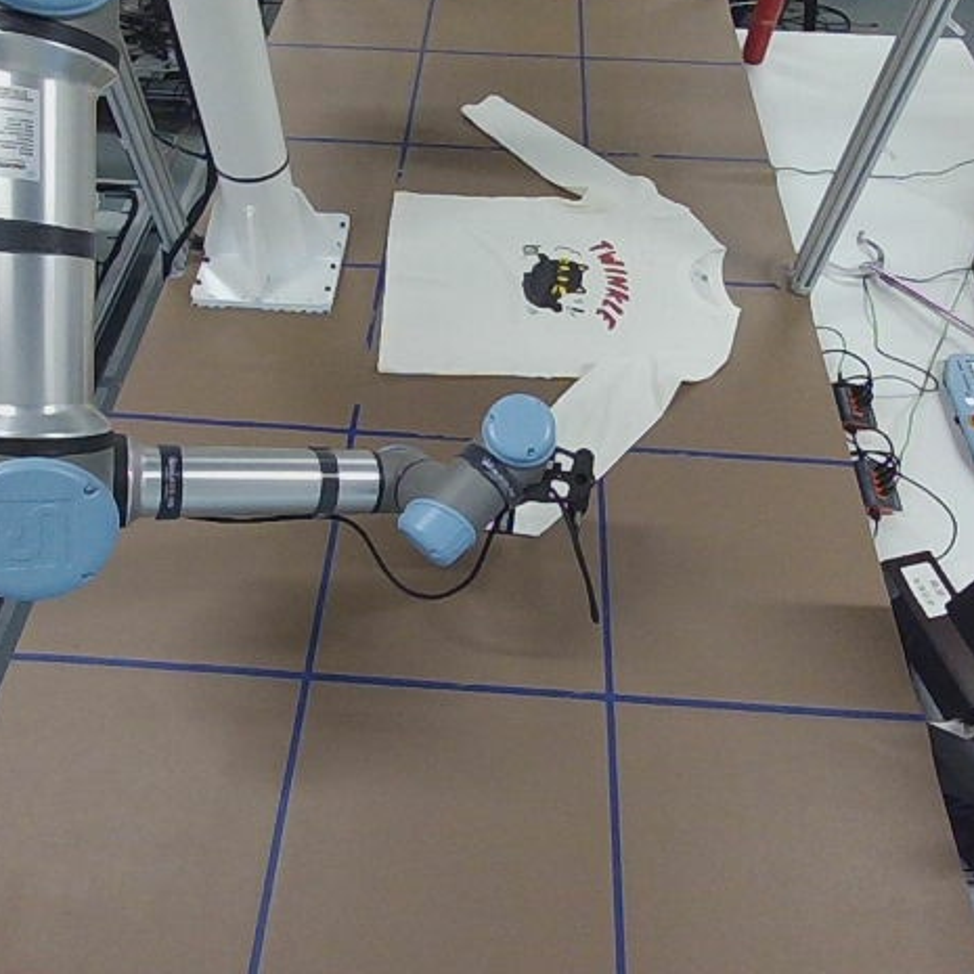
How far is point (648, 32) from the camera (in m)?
2.02
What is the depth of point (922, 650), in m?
1.10
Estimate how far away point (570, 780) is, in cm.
95.2
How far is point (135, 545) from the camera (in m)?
1.14
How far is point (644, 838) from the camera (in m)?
0.91
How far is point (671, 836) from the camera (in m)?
0.91
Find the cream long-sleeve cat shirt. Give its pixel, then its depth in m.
(614, 288), 1.451 m
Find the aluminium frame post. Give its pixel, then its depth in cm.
(935, 9), 101.6 cm
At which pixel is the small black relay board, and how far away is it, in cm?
(855, 401), 138.4 cm
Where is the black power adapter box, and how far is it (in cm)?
(922, 589), 113.7 cm
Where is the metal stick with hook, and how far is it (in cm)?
(876, 269), 163.0 cm
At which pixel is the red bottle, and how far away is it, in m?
(771, 3), 1.978 m
